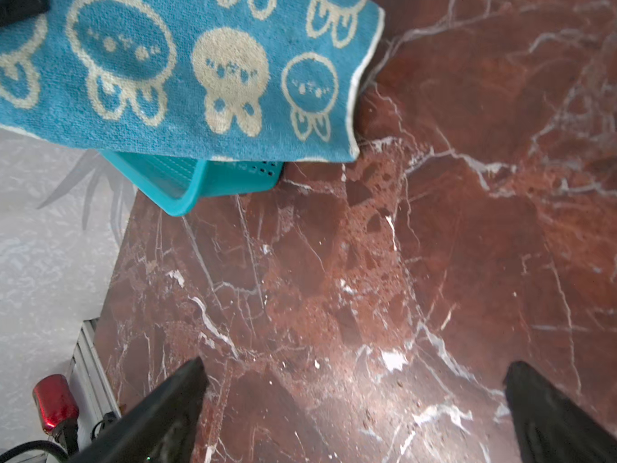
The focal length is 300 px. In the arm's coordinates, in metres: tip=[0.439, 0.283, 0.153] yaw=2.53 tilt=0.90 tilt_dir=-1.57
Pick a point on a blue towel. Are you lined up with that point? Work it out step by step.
Blue towel: pixel (192, 50)
Going straight down, the gripper lands at: (468, 319)
Gap right in the picture ~ -0.118 m
Gap up in the picture ~ 0.158 m
Picture right, in the arm's axes = (cos(yaw), sin(yaw)) = (cos(2.53), sin(2.53)) = (-0.819, 0.574)
Picture up, in the arm's axes = (-sin(yaw), cos(yaw)) = (-0.574, -0.819)
Move = gap right * picture right + gap up * picture up = -0.118 * (-0.819, 0.574) + 0.158 * (-0.574, -0.819) = (0.006, -0.197) m
Goal = tip + move = (0.439, 0.283) + (0.006, -0.197) = (0.445, 0.086) m
Distance to move = sqrt(0.006**2 + (-0.197)**2) = 0.197 m
Lined up (within 0.02 m)? 0.197 >= 0.02, so no
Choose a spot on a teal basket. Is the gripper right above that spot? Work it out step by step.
Teal basket: pixel (249, 176)
Going straight down, the gripper lands at: (468, 319)
Gap right in the picture ~ -0.178 m
Gap up in the picture ~ 0.113 m
Picture right, in the arm's axes = (cos(yaw), sin(yaw)) = (cos(2.53), sin(2.53)) = (-0.819, 0.574)
Picture up, in the arm's axes = (-sin(yaw), cos(yaw)) = (-0.574, -0.819)
Move = gap right * picture right + gap up * picture up = -0.178 * (-0.819, 0.574) + 0.113 * (-0.574, -0.819) = (0.081, -0.195) m
Goal = tip + move = (0.439, 0.283) + (0.081, -0.195) = (0.520, 0.088) m
Distance to move = sqrt(0.081**2 + (-0.195)**2) = 0.211 m
Lined up (within 0.02 m)? 0.211 >= 0.02, so no
